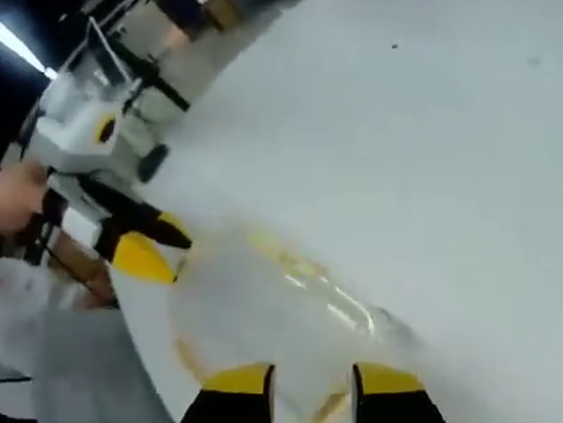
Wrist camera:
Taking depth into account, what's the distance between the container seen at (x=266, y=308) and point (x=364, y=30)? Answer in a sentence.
The distance is about 49.4 cm.
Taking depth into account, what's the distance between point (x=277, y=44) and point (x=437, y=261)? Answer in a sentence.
The distance is about 61.9 cm.
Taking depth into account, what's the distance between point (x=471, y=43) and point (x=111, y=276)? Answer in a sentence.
The distance is about 75.8 cm.
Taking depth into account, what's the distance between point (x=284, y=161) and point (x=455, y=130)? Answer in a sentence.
The distance is about 20.5 cm.
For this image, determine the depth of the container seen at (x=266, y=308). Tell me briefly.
Roughly 26.2 cm.
